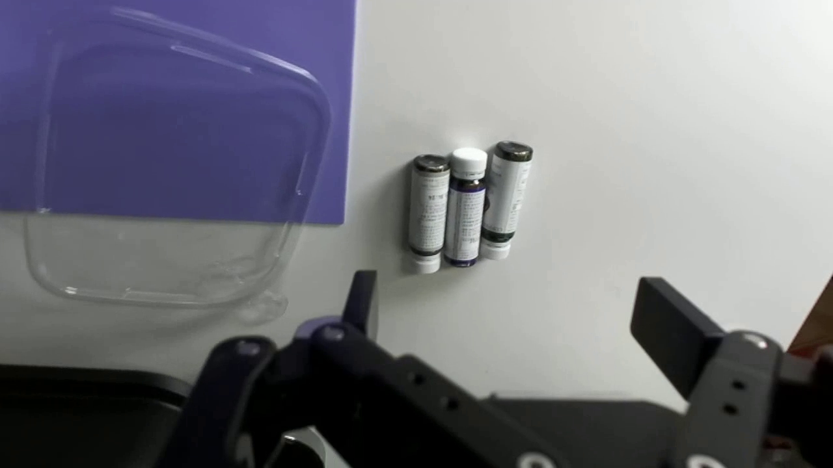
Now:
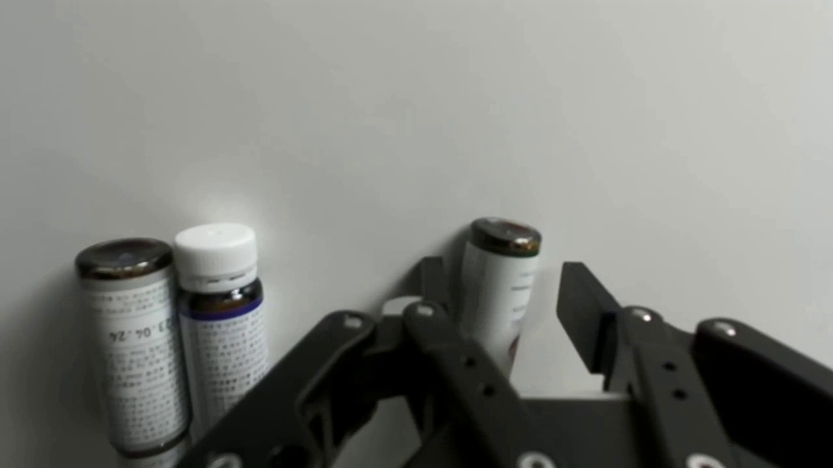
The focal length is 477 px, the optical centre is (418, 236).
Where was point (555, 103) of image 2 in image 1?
[635, 87]
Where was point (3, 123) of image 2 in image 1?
[386, 102]
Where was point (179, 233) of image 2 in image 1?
[454, 151]
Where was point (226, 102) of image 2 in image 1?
[477, 90]
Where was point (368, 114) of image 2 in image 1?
[541, 95]
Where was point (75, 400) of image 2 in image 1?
[387, 232]
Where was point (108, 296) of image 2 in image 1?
[431, 179]
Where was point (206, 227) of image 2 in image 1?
[464, 149]
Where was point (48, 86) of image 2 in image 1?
[406, 86]
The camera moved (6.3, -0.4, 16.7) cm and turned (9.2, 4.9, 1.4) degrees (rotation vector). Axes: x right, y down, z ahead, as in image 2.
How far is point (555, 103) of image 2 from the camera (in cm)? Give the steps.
In image 1: (635, 87)
Lens distortion: small
Corrected for the turn = (635, 87) rotated by (-9.2, -4.9, -1.4) degrees = (578, 167)
Shift in y = 167 - 103 = 64 px
Pixels from centre = 167 - 236 = -69 px
Depth = (focal length * move down - pixels from centre * move ahead) / shift = (477 * (-0.4) - (-69) * 16.7) / 64 = (-190.8 - (-1152.3)) / 64 = 961.5 / 64 = 15.0 cm
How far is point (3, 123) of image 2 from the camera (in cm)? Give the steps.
In image 1: (386, 102)
Lens distortion: small
Corrected for the turn = (386, 102) rotated by (-9.2, -4.9, -1.4) degrees = (344, 182)
Shift in x = 344 - 3 = 341 px
Pixels from centre = 344 - 418 = -74 px
Depth = (focal length * move right - pixels from centre * move ahead) / shift = (477 * 6.3 - (-74) * 16.7) / 341 = (3005.1 - (-1235.8)) / 341 = 4240.9 / 341 = 12.4 cm
